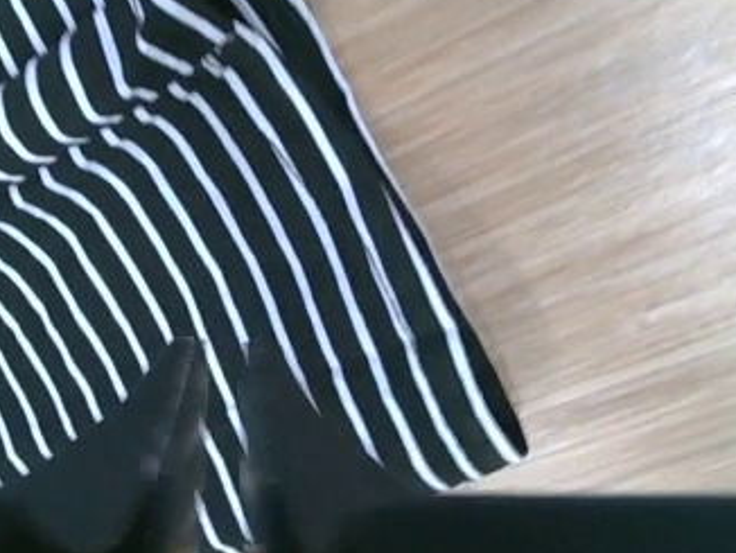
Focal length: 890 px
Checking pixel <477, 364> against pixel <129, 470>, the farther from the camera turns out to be pixel <477, 364>.
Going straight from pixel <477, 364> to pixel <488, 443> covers 0.020 m.
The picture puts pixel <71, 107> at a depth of 0.203 m.
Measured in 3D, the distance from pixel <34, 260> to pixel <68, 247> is 0.011 m.
